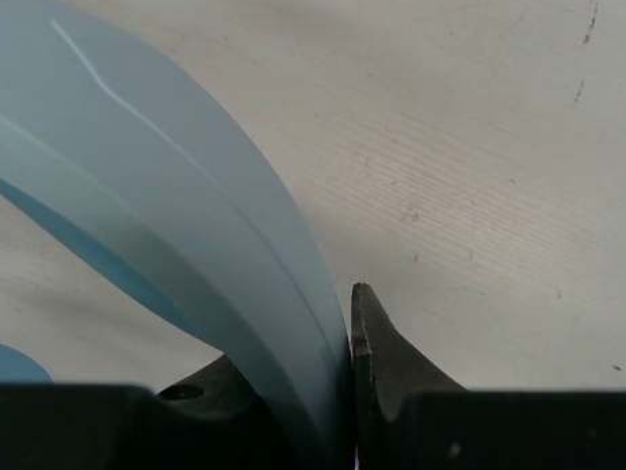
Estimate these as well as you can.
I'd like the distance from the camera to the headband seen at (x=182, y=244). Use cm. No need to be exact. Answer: about 6 centimeters
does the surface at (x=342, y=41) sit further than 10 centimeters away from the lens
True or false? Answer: true
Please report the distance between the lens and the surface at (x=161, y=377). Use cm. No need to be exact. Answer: about 31 centimeters
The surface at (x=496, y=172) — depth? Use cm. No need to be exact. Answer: about 29 centimeters
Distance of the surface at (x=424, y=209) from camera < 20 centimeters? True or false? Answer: false
